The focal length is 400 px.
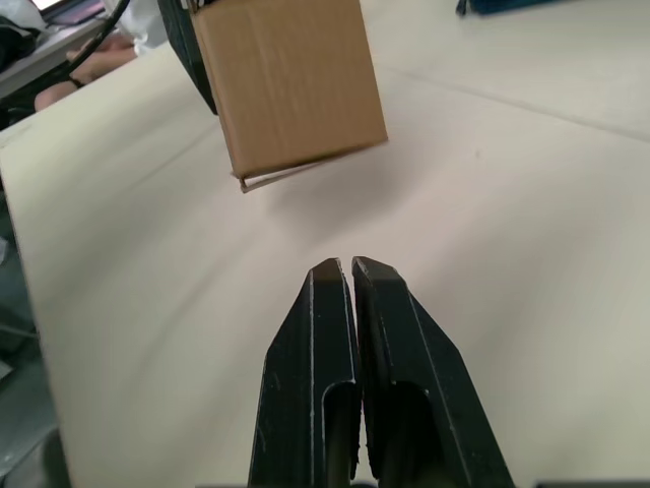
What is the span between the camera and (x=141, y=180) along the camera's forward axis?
382 millimetres

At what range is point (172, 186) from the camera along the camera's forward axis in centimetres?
35.7

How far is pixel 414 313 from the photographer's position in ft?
0.24

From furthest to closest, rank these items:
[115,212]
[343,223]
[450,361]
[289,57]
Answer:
[115,212] → [343,223] → [289,57] → [450,361]

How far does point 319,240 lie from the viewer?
255 mm

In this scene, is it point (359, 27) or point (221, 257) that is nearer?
point (359, 27)

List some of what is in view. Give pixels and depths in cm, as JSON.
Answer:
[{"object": "box", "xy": [289, 85], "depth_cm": 13.7}]

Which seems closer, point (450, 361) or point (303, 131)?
point (450, 361)

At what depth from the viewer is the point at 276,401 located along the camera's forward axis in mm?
60

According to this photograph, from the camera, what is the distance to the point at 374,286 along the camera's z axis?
0.256 feet

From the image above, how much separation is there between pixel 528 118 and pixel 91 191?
39.7cm

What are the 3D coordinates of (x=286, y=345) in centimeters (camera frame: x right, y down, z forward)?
(-0.6, 1.8, 6.8)

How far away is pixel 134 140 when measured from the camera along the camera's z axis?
0.45 metres

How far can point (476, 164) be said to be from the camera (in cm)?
26.0

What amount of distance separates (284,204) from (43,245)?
0.24 metres

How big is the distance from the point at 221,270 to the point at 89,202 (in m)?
0.21

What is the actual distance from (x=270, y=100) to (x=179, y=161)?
27.3 centimetres

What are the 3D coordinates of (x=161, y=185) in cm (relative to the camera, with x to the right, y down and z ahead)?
(-14.4, -4.9, 36.3)
